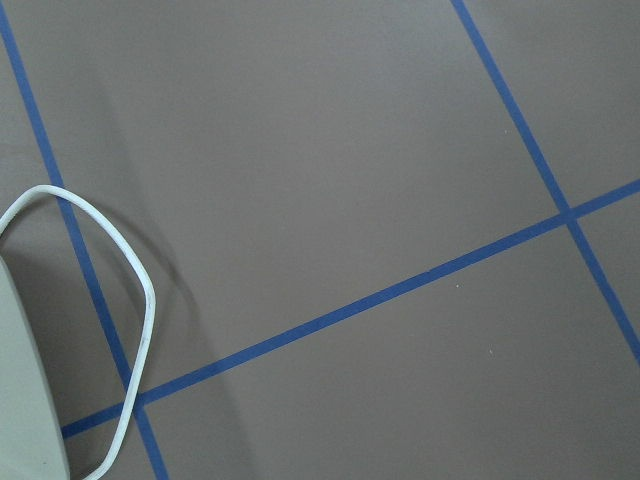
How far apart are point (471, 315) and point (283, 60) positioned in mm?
282

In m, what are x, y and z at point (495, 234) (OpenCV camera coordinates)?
(0.152, -0.006, 0.402)

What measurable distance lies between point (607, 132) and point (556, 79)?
0.216ft

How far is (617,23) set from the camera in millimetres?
429

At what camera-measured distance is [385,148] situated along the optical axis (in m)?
0.414

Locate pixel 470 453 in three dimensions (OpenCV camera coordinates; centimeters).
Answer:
(12.2, 17.2, 37.7)

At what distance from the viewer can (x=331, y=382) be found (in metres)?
0.386

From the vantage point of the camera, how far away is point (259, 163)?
413mm

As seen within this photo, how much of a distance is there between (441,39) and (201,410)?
1.281 feet

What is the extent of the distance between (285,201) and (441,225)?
5.42 inches

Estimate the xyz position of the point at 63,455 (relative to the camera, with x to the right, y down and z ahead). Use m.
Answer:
(-0.199, 0.166, 0.359)

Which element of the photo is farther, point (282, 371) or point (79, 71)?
point (79, 71)

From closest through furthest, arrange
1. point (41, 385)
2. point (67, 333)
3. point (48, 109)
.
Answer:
point (41, 385) → point (67, 333) → point (48, 109)

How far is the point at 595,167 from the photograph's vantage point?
410 millimetres

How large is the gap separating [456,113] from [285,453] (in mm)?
328

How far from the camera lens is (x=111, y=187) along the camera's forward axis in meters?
0.411

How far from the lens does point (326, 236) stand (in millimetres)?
403

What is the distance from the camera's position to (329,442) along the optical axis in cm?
38.0

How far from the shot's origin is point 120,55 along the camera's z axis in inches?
16.86

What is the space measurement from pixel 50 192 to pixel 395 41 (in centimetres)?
33.3

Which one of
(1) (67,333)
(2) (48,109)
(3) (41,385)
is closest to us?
(3) (41,385)

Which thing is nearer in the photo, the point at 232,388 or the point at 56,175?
the point at 232,388

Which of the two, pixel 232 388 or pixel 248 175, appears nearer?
pixel 232 388
